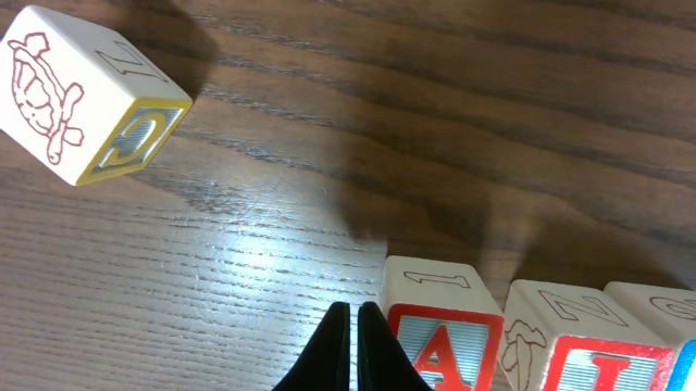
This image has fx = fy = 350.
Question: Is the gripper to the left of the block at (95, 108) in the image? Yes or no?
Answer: no

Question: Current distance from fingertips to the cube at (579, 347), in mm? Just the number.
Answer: 58

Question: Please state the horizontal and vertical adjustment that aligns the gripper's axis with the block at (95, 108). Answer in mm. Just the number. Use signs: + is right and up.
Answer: [-57, 55]

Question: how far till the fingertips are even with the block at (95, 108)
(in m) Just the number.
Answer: 0.010

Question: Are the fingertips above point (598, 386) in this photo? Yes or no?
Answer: yes

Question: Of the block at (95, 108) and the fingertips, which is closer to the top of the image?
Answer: the block at (95, 108)

